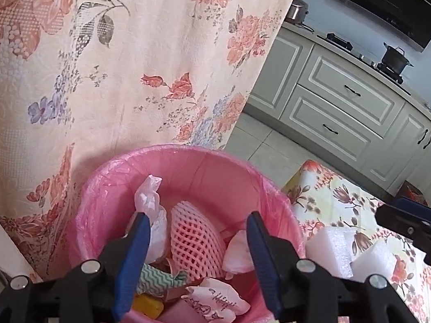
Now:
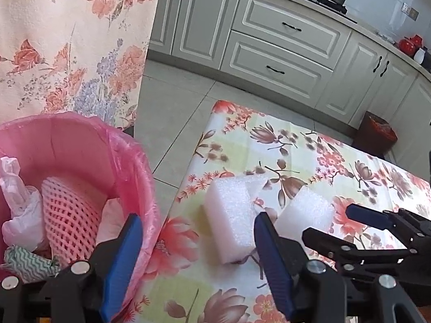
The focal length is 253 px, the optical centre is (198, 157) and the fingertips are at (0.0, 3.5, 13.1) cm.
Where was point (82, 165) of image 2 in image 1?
[213, 197]
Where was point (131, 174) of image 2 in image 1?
[278, 215]
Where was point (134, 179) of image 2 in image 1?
[281, 219]
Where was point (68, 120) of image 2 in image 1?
[223, 158]
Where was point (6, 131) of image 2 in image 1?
[160, 153]
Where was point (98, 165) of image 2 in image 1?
[229, 201]
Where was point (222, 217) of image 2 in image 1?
[330, 255]
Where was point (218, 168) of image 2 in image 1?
[314, 218]
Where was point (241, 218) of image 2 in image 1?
[343, 257]
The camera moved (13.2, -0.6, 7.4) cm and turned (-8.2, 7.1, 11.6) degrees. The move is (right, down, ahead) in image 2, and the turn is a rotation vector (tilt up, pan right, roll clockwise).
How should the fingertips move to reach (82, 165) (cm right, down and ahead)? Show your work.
Same point in image 1: (213, 197)
Lens distortion: too large to triangulate
Estimated depth: about 29.7 cm
Right of the camera: about -14.7 cm
Down from the camera: about 1.0 cm
From the fingertips = (right, down, depth) - fingertips = (-14.7, 1.0, 29.7) - (0.0, 3.5, 13.1) = (-14.7, -2.5, 16.6) cm
Would the fingertips close on that exact spot? no
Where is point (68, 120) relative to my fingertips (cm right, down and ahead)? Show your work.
Same point in image 1: (223, 158)
Lens distortion: too large to triangulate
Estimated depth: about 25.5 cm
Right of the camera: about -14.5 cm
Down from the camera: about -4.1 cm
From the fingertips = (right, down, depth) - fingertips = (-14.5, -4.1, 25.5) - (0.0, 3.5, 13.1) = (-14.5, -7.6, 12.4) cm
Would the fingertips close on that exact spot? no
